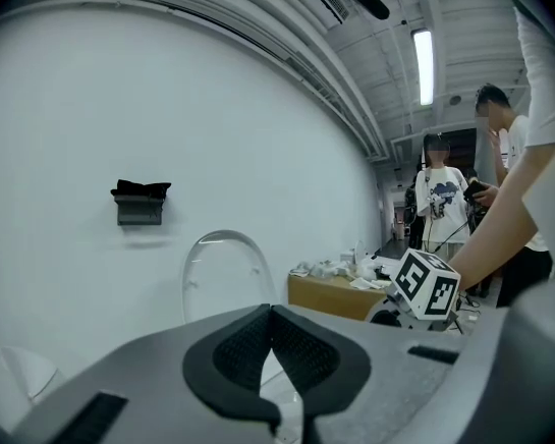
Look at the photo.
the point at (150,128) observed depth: 50.3 cm
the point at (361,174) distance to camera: 267.9 cm
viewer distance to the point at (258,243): 85.9 cm
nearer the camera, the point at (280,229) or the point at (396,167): The point at (280,229)
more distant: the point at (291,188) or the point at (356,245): The point at (356,245)
